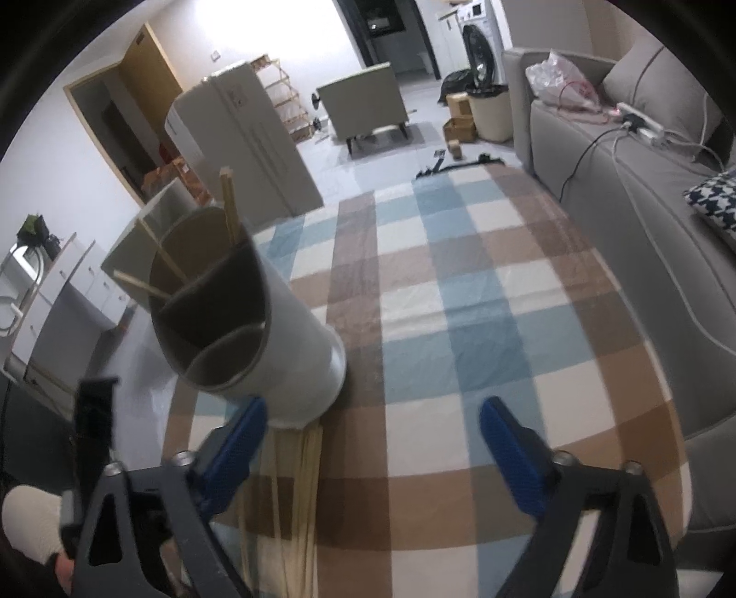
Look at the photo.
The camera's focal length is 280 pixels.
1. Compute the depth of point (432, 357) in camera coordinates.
25 cm
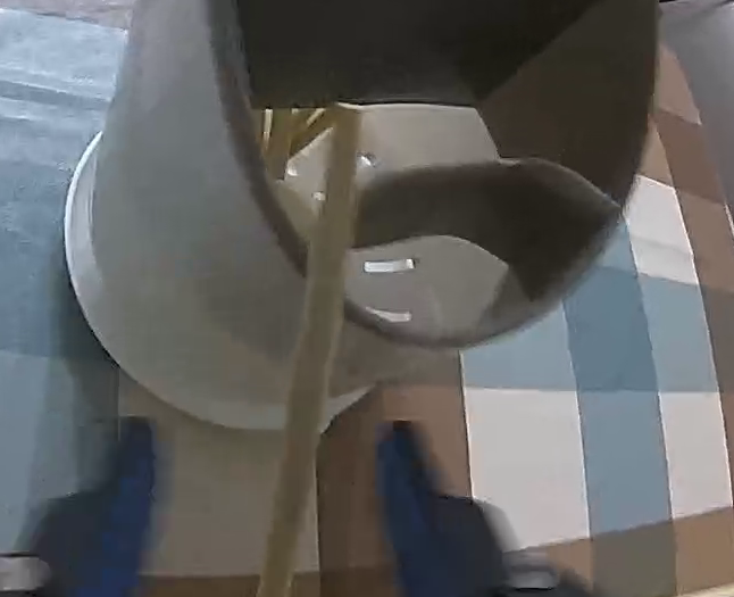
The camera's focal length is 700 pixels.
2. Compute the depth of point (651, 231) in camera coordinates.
37 cm
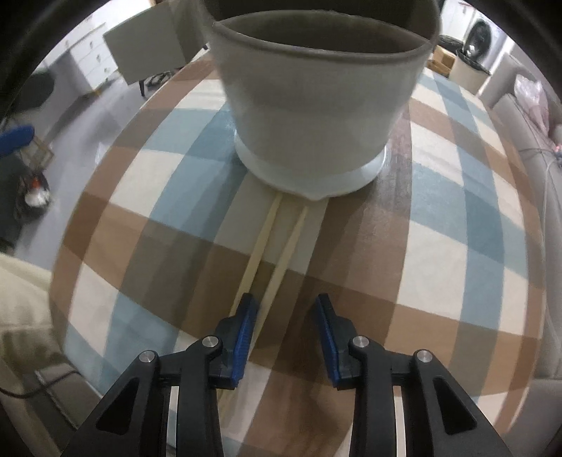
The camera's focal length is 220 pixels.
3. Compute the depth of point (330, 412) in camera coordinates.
10 cm
